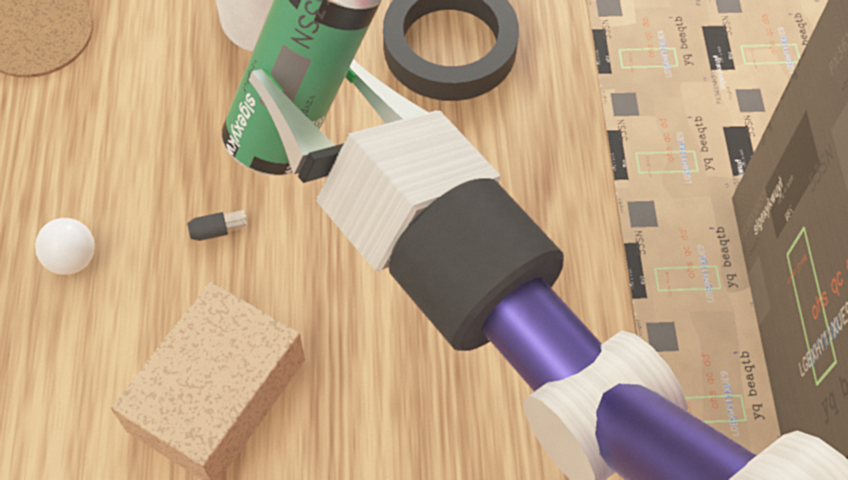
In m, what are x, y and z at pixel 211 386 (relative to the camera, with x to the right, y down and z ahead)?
(-0.136, 0.094, 0.725)

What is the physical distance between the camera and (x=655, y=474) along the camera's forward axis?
0.480 meters

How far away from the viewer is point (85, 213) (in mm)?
840

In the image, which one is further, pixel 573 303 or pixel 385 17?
pixel 385 17

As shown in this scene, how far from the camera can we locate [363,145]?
0.576 m

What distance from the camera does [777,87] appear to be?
5.708 ft

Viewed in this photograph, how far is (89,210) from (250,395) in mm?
218

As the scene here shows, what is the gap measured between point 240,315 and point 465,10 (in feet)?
1.111

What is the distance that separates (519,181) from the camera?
858 millimetres

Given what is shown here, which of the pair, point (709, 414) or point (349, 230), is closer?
point (349, 230)

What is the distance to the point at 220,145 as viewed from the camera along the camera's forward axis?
34.25 inches

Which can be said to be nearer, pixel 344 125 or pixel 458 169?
pixel 458 169

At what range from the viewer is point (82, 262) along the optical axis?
0.796m

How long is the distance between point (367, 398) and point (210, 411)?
0.365 ft

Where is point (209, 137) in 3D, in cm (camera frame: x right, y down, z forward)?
(-16.5, -7.9, 87.3)

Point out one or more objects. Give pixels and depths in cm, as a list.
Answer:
- plug [216,225]: 82.1 cm

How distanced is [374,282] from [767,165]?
0.836 meters

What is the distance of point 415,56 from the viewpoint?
34.77 inches
